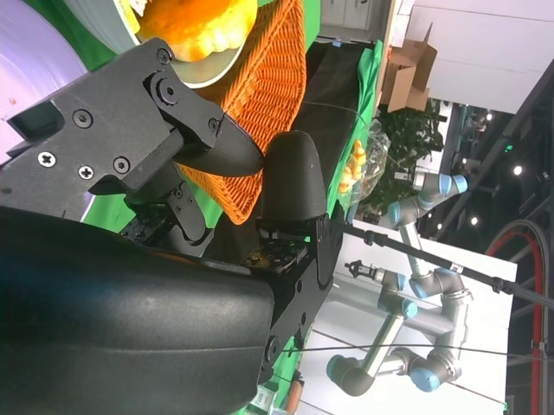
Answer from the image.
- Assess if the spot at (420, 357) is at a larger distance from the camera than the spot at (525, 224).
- Nope
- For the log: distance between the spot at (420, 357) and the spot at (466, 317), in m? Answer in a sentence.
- Measured point to point, the spot at (420, 357) and the spot at (466, 317) are 0.30 m apart.
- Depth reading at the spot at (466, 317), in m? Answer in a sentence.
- Measured from the camera, the spot at (466, 317) is 1.62 m away.
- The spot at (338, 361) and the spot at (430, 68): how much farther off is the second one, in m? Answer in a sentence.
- The depth of the spot at (430, 68) exceeds that of the spot at (338, 361) by 0.80 m.
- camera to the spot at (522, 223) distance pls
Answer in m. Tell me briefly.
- The camera depth at the spot at (522, 223) is 4.38 m.
